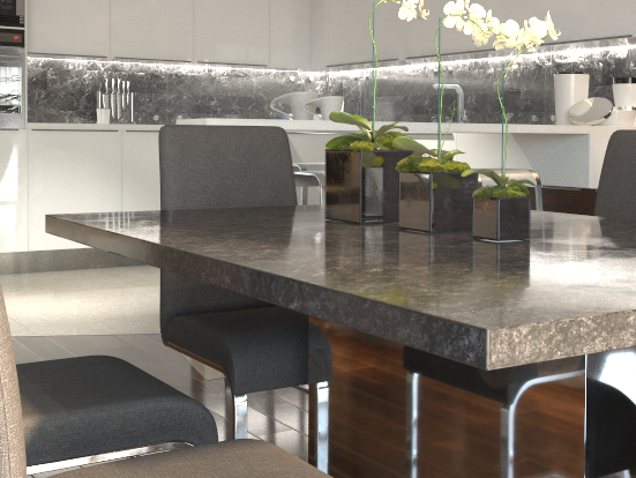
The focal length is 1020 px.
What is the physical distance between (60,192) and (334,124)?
3.45 m

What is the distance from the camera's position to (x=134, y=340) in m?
4.86

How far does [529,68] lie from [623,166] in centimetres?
374

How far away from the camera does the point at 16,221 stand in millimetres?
7069

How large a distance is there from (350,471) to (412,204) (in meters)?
0.60

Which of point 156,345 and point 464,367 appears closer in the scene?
point 464,367

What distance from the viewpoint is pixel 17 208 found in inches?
278

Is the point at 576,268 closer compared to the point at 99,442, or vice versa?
the point at 576,268

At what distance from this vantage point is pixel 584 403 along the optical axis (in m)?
1.50

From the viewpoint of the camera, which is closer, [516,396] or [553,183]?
[516,396]

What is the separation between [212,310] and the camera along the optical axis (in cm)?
280

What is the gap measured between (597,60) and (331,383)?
412 cm

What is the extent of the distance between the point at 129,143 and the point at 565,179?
11.3 feet

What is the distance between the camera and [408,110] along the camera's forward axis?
7.57 m

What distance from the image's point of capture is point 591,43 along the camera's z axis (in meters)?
5.44

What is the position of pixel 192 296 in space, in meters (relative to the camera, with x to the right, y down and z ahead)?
(-0.32, 0.15, 2.78)

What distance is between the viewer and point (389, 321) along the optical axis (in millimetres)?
1108

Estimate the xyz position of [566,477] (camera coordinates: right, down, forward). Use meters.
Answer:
(0.38, 0.37, 1.55)

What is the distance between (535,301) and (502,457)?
2.17ft

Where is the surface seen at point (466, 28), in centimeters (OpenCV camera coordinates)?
(29, -42, 197)

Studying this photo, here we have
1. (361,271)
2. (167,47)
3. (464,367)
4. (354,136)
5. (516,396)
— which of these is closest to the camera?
(361,271)

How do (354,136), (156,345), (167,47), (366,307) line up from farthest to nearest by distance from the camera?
(167,47)
(156,345)
(354,136)
(366,307)

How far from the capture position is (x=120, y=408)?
179 cm
